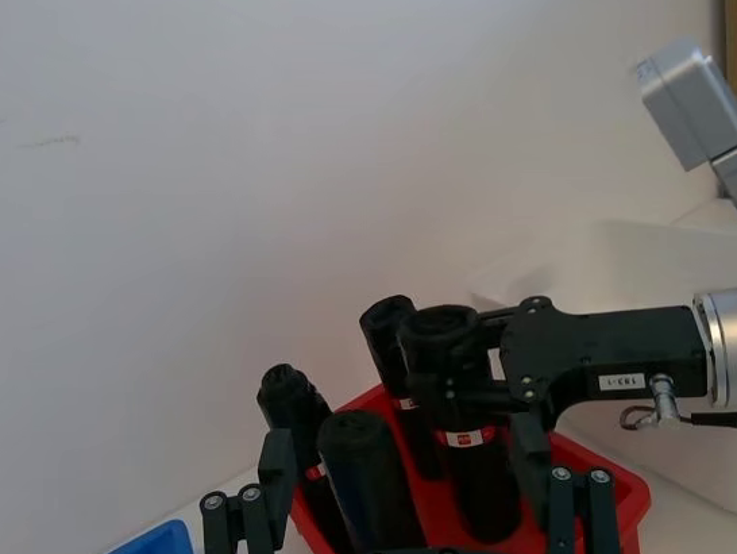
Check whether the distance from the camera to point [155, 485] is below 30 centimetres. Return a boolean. False
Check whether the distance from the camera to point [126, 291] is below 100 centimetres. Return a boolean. True
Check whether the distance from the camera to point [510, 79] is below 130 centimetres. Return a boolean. True
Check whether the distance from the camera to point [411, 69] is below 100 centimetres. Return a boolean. True
